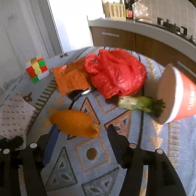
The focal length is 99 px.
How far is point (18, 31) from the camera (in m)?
0.54
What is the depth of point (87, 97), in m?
0.19
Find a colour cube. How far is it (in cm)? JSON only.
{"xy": [37, 71], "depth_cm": 23.7}
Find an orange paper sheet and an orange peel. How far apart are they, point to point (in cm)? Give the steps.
Orange paper sheet: pixel (71, 79), depth ≈ 18.1 cm
Orange peel: pixel (74, 123), depth ≈ 13.5 cm
Gap in the image plane ≈ 7.5 cm
Depth gap = 18.1 − 13.5 = 4.6 cm
Total distance = √(gap in the image plane² + depth gap²) = √(7.5² + 4.6²) = 8.8 cm
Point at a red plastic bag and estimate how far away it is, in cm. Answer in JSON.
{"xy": [116, 74], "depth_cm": 13.7}
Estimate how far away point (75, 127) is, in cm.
13.5
